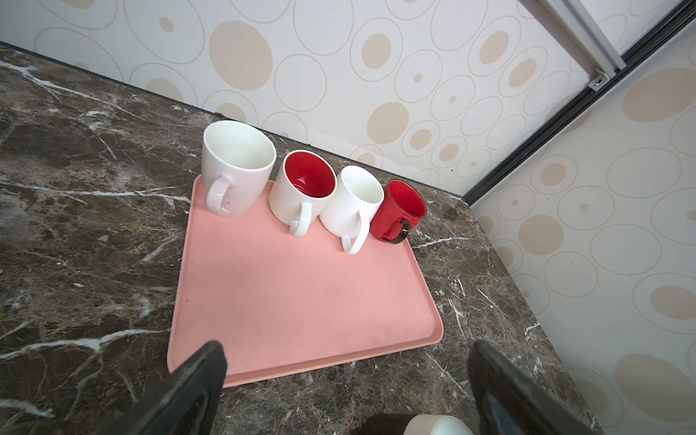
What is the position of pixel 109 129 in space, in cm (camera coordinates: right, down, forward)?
(-32.6, -11.5, 33.6)

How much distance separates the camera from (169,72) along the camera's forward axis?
427 mm

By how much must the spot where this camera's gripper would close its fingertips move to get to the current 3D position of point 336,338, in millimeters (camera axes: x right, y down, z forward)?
(-10, 96, 221)

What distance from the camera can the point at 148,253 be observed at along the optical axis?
271 mm

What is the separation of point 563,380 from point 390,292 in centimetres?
42.9

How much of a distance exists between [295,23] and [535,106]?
0.618 meters

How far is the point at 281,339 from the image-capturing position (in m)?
0.283

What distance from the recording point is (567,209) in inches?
24.61

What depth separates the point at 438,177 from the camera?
763 mm

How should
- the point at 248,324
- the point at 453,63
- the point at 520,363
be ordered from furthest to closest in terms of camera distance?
the point at 453,63 > the point at 520,363 > the point at 248,324

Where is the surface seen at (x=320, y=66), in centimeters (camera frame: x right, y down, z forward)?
(-4.8, -27.5, 47.2)

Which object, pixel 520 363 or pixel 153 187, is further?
pixel 520 363

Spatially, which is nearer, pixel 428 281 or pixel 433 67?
pixel 428 281

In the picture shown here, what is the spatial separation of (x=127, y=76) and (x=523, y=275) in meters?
0.996

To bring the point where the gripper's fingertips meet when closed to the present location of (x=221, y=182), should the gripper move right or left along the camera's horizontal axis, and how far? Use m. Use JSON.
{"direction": "left", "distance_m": 0.130}

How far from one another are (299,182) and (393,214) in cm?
16.7

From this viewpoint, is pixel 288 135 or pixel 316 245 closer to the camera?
pixel 316 245

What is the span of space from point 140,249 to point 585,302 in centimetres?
86.0

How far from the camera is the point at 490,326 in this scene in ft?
1.586

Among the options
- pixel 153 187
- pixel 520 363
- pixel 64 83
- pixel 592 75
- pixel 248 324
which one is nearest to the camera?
pixel 248 324

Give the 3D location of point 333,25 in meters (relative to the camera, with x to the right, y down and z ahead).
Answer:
(-0.021, -0.315, 0.426)

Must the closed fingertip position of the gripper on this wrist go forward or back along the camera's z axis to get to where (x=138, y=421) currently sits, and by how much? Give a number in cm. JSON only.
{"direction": "back", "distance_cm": 3.4}

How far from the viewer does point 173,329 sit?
0.756ft

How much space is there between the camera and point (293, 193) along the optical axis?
32.7 centimetres

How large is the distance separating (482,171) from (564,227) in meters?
0.257

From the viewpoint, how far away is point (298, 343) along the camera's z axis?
0.948ft

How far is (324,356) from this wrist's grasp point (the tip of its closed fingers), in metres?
0.229
